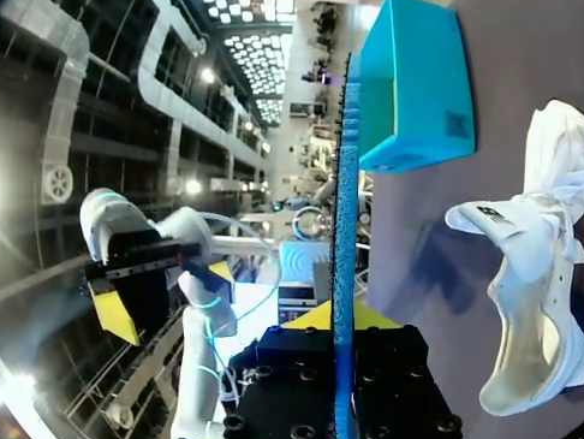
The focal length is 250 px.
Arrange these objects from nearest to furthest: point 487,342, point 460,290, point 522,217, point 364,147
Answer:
point 522,217, point 487,342, point 460,290, point 364,147

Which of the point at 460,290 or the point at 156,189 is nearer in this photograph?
the point at 460,290

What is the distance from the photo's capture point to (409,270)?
556 mm

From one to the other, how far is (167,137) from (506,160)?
22.079 feet

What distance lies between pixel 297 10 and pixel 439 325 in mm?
7788

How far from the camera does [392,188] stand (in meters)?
0.69

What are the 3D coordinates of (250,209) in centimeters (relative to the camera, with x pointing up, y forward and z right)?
(28.5, 771.7, -128.0)

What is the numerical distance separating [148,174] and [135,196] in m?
0.64

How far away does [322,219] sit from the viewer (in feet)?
10.84

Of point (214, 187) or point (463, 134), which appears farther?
point (214, 187)

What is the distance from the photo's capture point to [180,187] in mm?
6468

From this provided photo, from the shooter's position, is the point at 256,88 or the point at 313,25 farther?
the point at 256,88

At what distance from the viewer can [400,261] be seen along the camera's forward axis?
613 mm

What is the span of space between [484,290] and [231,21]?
27.097 feet

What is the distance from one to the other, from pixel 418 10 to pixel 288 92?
7295 millimetres

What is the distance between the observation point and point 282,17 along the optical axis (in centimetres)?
553.4

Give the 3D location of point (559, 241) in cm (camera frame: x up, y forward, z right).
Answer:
(-1.8, 9.6, 17.4)

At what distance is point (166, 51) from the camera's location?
14.905ft

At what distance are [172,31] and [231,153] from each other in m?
4.22

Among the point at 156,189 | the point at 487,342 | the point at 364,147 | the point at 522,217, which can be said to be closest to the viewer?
the point at 522,217

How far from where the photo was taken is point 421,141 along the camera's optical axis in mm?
307

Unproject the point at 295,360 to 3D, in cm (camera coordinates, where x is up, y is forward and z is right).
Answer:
(-4.4, 7.1, -0.1)

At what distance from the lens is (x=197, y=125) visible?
6.65m
